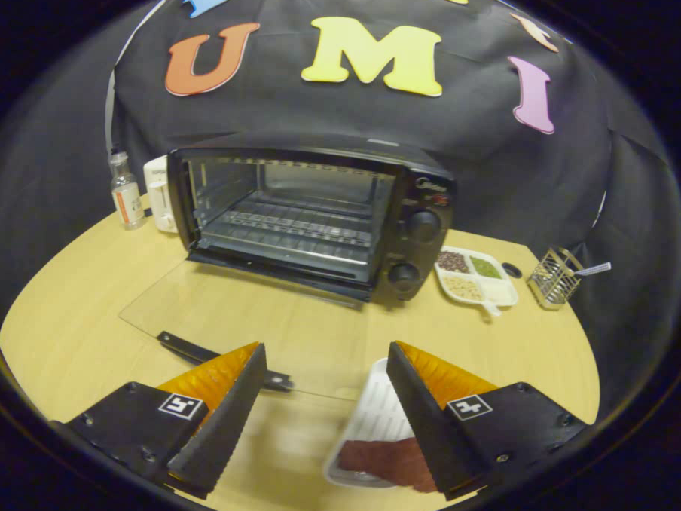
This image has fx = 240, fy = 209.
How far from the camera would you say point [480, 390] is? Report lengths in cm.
7.7 cm
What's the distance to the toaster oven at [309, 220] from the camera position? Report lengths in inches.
15.7 in
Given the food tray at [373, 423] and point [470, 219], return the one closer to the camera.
the food tray at [373, 423]
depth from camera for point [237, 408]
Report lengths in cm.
7.9 cm
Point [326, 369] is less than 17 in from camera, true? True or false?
true
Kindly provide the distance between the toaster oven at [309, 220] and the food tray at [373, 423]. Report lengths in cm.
34.6 cm
